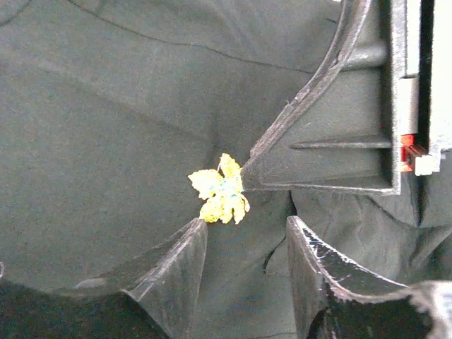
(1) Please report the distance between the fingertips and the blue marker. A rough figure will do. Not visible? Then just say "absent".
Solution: absent
